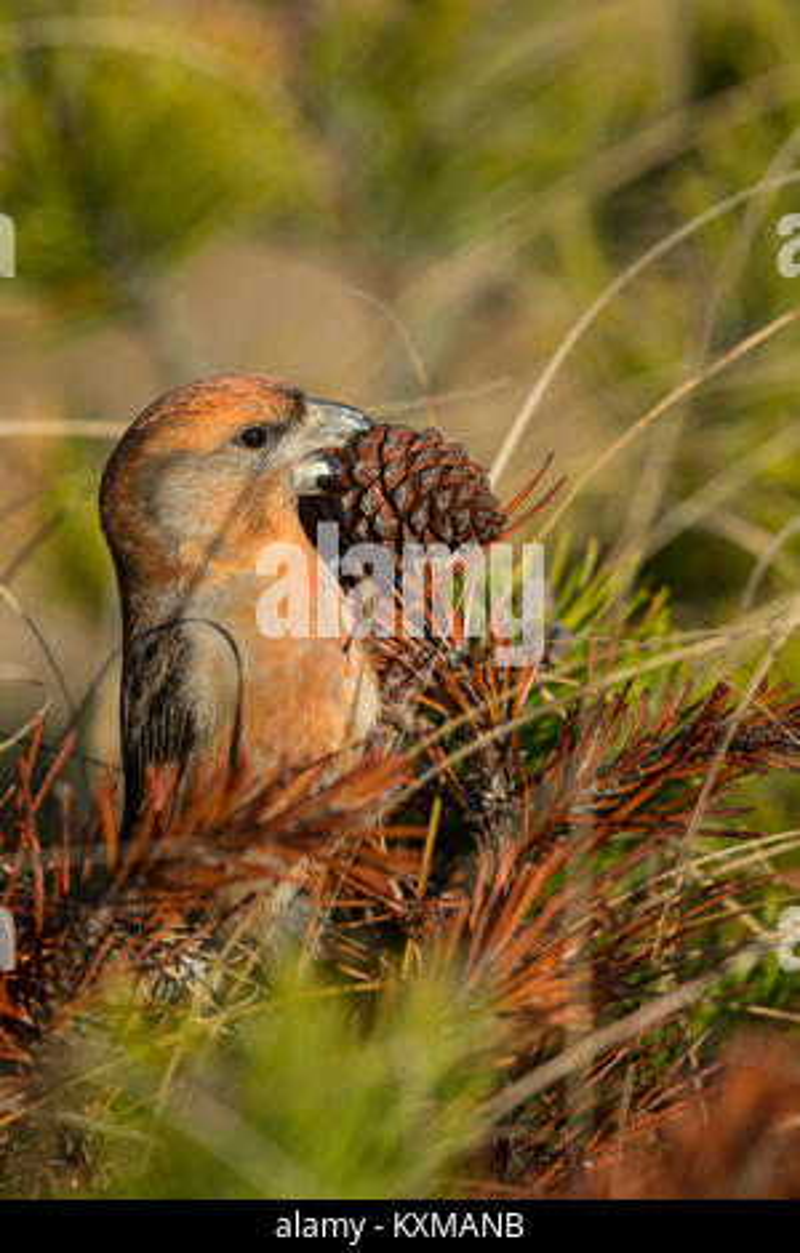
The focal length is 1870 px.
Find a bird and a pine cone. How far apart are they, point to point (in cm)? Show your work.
Bird: pixel (217, 582), depth ≈ 34.9 cm
Pine cone: pixel (412, 491), depth ≈ 28.5 cm
Gap in the image plane ≈ 3.8 cm
Depth gap = 34.9 - 28.5 = 6.4 cm
Straight-line distance = √(gap in the image plane² + depth gap²) = √(3.8² + 6.4²) = 7.4 cm
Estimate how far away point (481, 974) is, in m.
0.242
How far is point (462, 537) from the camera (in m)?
0.288
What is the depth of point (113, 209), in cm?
45.6
